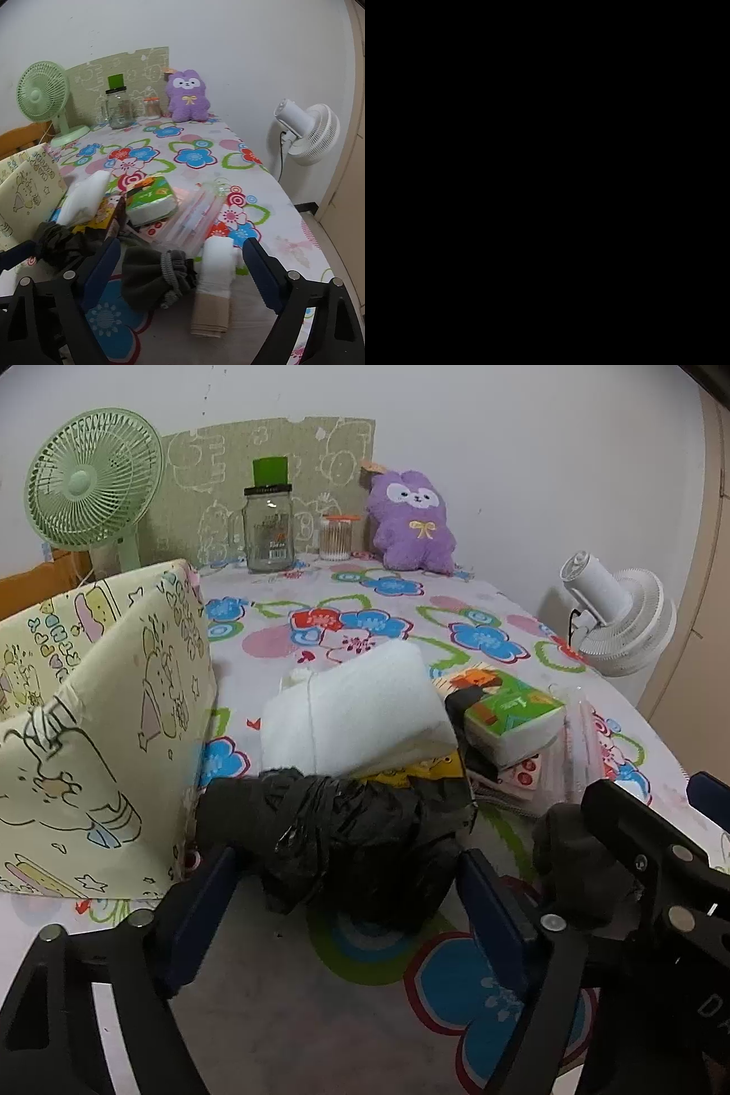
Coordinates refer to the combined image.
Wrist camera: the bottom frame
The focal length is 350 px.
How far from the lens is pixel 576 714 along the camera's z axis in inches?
7.54

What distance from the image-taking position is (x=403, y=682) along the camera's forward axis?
0.15 meters

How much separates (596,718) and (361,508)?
0.55 metres

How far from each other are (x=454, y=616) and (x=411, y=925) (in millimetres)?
322

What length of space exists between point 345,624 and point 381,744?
8.43 inches

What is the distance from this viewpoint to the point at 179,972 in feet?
0.18

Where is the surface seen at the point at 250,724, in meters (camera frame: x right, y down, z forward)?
(-0.069, -0.004, 0.202)

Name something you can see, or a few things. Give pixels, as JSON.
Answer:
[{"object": "green desk fan", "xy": [92, 487]}]

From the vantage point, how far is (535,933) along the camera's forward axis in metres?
0.07

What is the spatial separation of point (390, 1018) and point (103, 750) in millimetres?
124

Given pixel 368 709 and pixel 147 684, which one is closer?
pixel 147 684

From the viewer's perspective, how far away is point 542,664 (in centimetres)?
29.5

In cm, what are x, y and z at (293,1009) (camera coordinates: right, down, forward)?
(-2.4, 9.6, 8.9)

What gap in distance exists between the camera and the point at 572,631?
0.63 metres

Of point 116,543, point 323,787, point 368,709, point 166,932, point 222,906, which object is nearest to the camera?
point 166,932

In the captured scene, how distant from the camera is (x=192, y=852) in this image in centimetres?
13.2

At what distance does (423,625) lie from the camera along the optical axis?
13.00 inches

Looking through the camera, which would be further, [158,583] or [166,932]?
[158,583]
